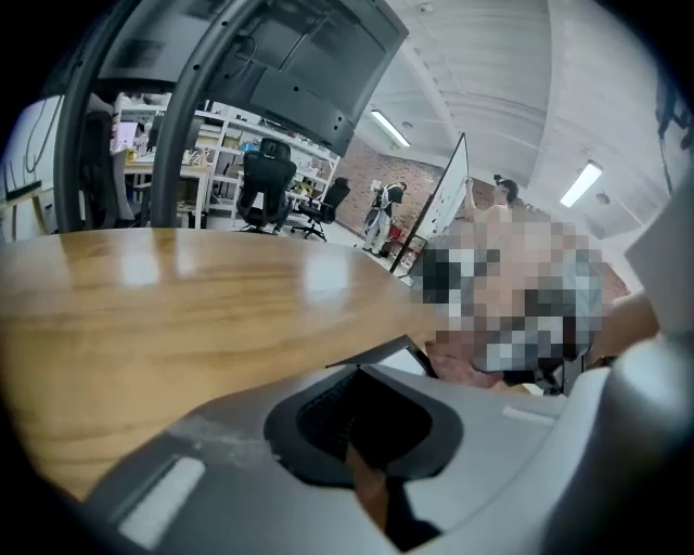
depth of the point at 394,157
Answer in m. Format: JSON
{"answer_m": 3.511}

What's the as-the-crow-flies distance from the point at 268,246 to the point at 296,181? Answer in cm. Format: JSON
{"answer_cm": 335.5}

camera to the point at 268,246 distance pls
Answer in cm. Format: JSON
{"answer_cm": 26.9}

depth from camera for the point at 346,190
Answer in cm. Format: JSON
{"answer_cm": 248.9}

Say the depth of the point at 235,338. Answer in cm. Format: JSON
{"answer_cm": 11.3}

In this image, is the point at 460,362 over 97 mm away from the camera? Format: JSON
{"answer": true}

